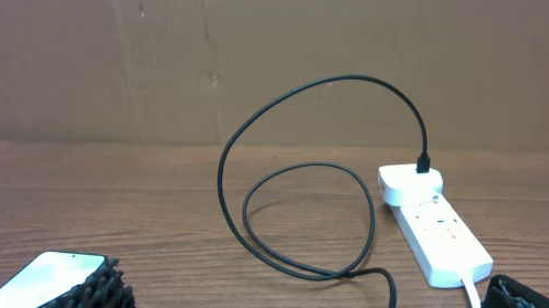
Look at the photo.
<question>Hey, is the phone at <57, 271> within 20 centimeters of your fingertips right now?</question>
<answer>no</answer>
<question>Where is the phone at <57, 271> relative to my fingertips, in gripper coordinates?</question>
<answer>24.7 centimeters left, 16.9 centimeters down, 19.5 centimeters forward</answer>
